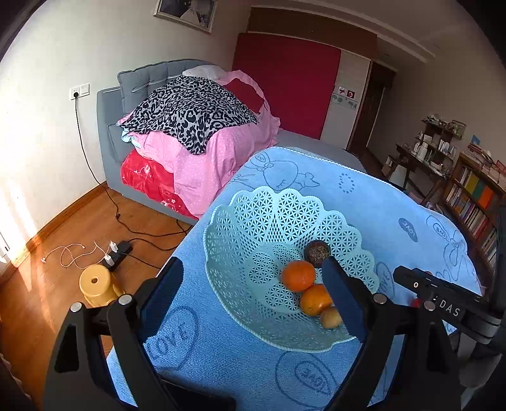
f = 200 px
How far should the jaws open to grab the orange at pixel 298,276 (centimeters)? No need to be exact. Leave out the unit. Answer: 4
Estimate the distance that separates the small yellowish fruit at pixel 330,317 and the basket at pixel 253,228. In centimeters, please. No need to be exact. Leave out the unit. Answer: 15
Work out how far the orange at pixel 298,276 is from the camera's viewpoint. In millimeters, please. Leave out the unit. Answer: 203
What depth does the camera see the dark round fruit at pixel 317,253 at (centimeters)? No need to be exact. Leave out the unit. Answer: 25
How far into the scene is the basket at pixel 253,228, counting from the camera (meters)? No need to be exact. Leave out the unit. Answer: 0.26
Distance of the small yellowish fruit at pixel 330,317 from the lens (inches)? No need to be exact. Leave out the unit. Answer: 6
